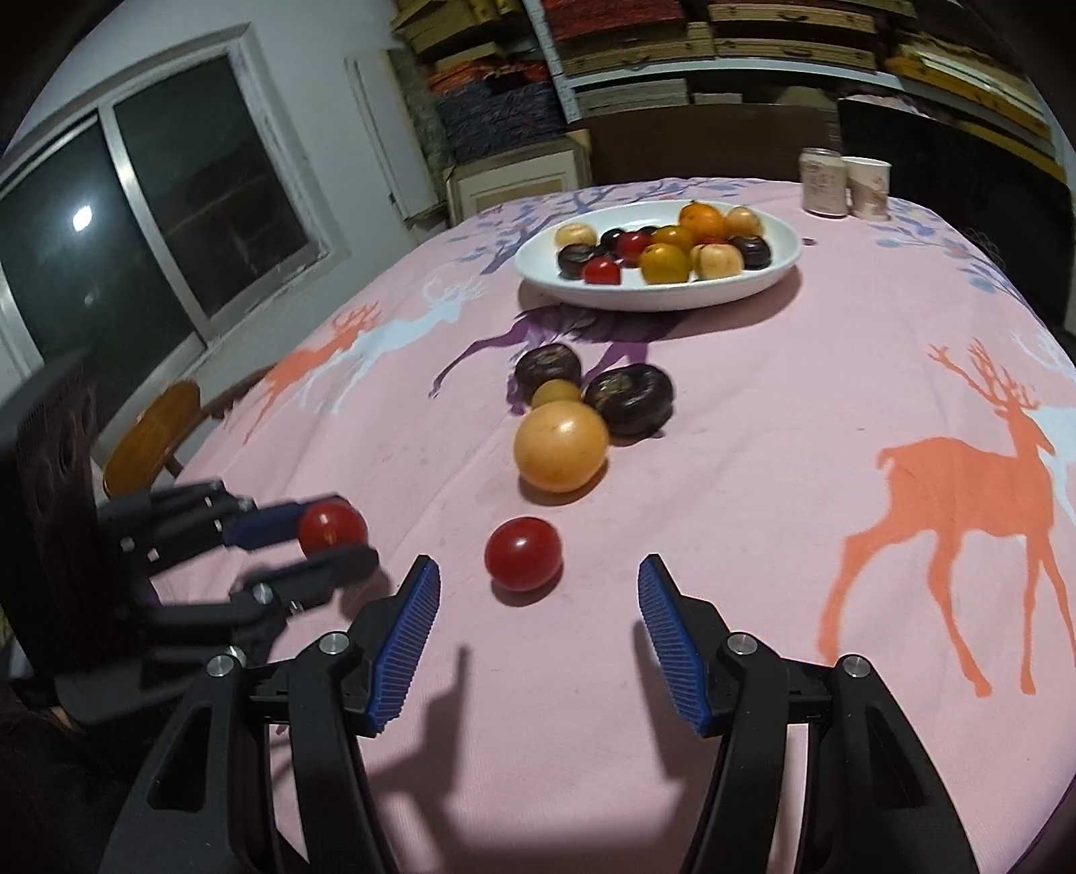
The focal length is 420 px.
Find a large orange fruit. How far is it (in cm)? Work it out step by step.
Location: (561, 446)
Edges: (539, 489), (582, 403)
Apparent size = √((582 − 539)² + (489 − 403)²) = 96 px
Physical size ≈ 4.3 cm
Distance = focal length × physical size ÷ apparent size = 420 × 4.3 ÷ 96 = 18.8 cm
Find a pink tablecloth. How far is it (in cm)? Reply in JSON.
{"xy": [773, 471], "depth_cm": 16.7}
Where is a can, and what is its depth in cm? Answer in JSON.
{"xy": [824, 181], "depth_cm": 33.6}
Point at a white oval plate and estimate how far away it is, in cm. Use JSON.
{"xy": [672, 296], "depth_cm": 23.9}
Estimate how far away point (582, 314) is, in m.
0.309
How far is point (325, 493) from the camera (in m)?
0.243
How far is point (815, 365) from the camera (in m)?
0.203
